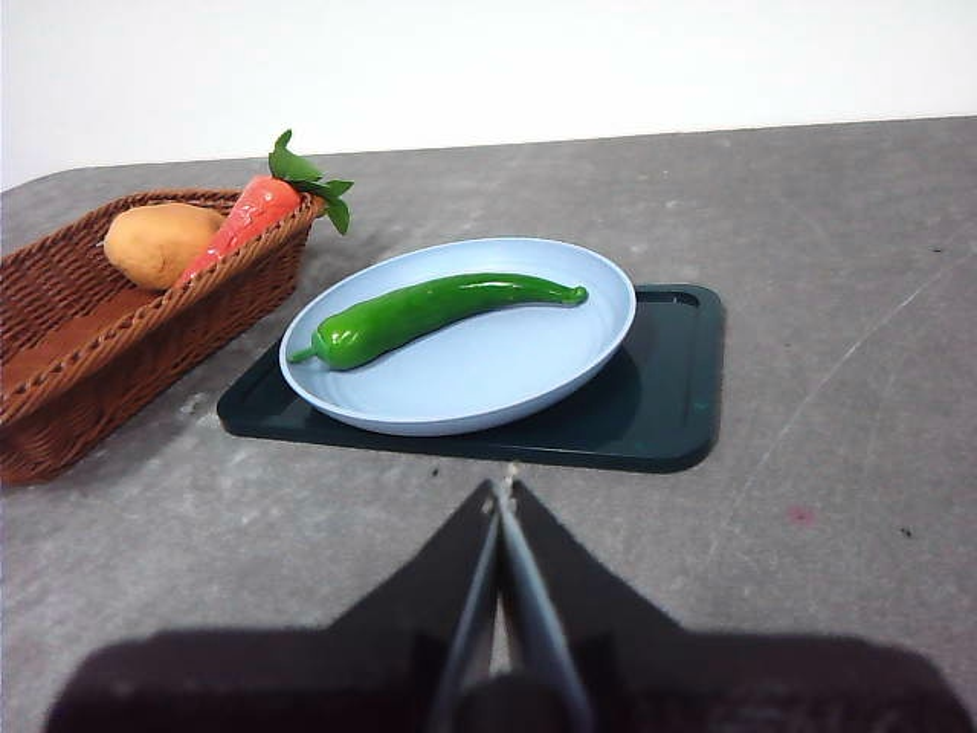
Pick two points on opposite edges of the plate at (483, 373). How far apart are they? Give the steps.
Actual span ≈ 18.8 cm
Edge pixels: (283, 372), (634, 302)
Apparent span = √((634 − 283)² + (372 − 302)²) = 358 px
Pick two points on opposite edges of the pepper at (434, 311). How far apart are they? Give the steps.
Actual span ≈ 14.8 cm
Edge pixels: (305, 348), (547, 280)
Apparent span = √((547 − 305)² + (348 − 280)²) = 251 px
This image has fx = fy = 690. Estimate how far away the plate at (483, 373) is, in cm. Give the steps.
Depth = focal length × actual span / apparent span = 690 × 18.8 / 358 = 36.2 cm
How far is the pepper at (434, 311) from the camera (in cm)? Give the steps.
Depth = focal length × actual span / apparent span = 690 × 14.8 / 251 = 40.7 cm
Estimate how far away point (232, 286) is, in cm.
42.5
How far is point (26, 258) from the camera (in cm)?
47.0
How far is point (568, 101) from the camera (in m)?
0.69
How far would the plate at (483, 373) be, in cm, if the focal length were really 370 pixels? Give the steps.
Depth = focal length × actual span / apparent span = 370 × 18.8 / 358 = 19.4 cm
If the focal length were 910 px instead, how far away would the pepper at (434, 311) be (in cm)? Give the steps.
Depth = focal length × actual span / apparent span = 910 × 14.8 / 251 = 53.7 cm
